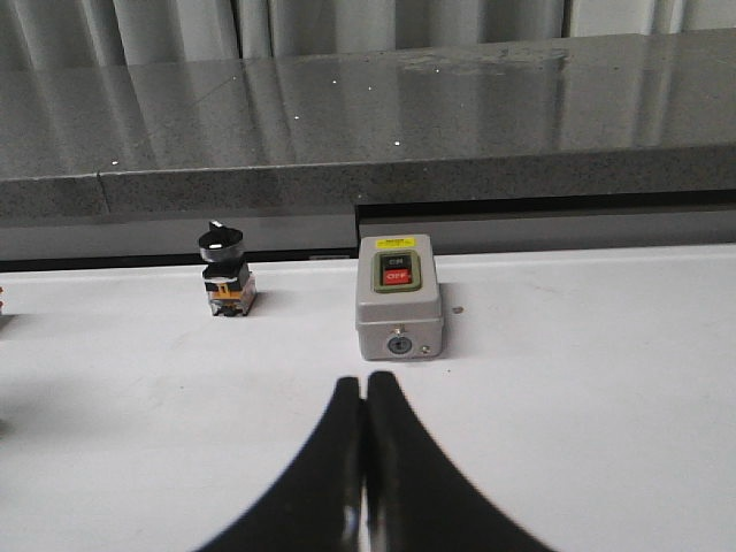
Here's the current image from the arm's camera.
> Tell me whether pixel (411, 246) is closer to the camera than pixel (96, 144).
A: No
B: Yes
B: Yes
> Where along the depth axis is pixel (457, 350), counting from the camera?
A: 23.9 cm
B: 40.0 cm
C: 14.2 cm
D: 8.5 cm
B: 40.0 cm
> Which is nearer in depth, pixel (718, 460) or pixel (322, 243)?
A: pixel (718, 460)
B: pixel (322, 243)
A: pixel (718, 460)
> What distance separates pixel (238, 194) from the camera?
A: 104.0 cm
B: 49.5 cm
B: 49.5 cm
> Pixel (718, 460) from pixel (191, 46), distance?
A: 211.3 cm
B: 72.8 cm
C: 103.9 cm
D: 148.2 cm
C: 103.9 cm
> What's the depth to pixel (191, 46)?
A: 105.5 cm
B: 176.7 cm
A: 105.5 cm
